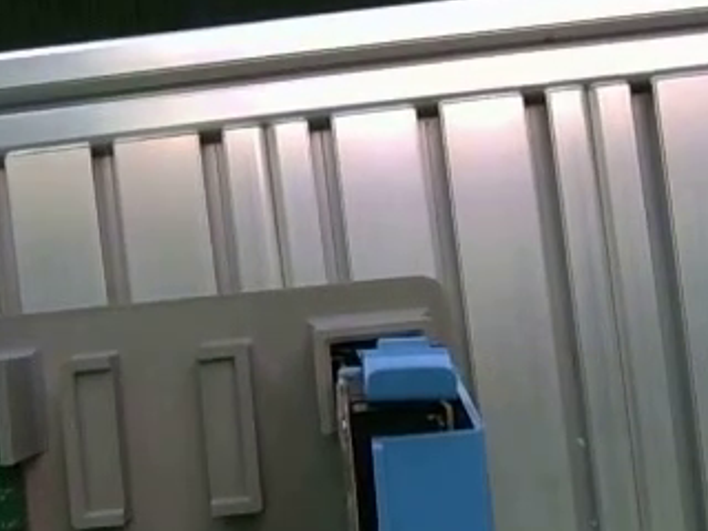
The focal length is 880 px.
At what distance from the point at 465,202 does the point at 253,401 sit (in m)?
0.10

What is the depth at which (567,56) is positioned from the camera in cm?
32.2

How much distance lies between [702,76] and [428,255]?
0.12 meters

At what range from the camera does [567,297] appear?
320 mm

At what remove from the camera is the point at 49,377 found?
0.31m

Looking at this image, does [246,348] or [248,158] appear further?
[248,158]

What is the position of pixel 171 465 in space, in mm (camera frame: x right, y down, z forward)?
(-64, 70, 305)

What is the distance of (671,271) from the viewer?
32.0cm

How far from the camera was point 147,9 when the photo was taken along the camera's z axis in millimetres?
1146

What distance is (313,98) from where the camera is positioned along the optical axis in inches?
12.64

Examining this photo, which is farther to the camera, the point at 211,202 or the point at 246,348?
the point at 211,202

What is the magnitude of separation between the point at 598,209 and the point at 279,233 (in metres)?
0.12

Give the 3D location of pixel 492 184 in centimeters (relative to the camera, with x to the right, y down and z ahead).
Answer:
(5.1, -2.9, 32.0)

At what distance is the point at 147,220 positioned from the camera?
318 mm

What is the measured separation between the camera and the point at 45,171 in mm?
319

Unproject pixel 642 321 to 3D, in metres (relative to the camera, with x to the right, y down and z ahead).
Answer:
(0.106, 0.021, 0.318)

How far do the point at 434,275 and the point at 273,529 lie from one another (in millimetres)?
107

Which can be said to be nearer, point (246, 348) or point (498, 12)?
point (246, 348)

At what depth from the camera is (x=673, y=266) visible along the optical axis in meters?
0.32
